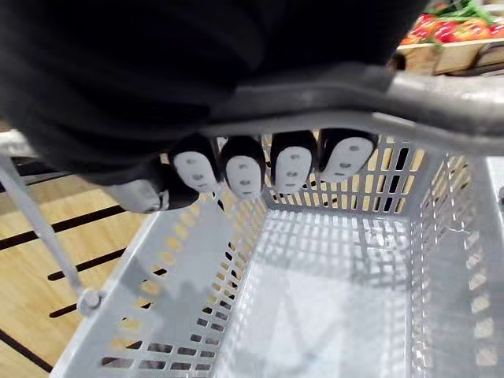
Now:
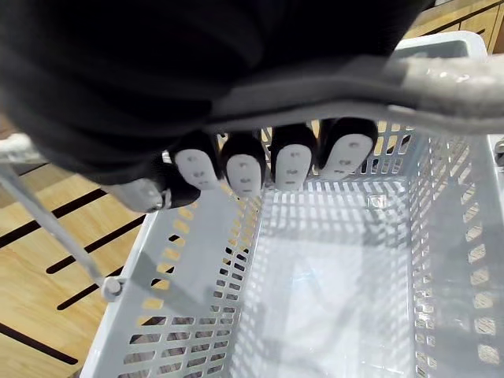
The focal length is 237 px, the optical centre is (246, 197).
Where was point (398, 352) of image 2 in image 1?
out of view
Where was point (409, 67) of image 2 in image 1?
moved
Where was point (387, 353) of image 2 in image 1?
out of view
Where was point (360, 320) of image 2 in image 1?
out of view
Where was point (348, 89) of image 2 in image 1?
on the gripper
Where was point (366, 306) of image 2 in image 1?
out of view
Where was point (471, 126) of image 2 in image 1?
on the gripper
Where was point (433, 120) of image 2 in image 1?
on the gripper
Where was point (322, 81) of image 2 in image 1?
on the gripper
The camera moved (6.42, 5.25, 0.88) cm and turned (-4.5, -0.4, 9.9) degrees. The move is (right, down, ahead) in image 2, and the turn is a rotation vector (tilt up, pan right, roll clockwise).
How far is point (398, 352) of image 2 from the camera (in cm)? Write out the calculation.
In image 1: out of view, so can't triangulate
Depth by eye ≈ 26.6 cm
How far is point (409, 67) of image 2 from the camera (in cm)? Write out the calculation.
In image 1: it moved, so can't triangulate
Depth by eye ≈ 5.6 cm
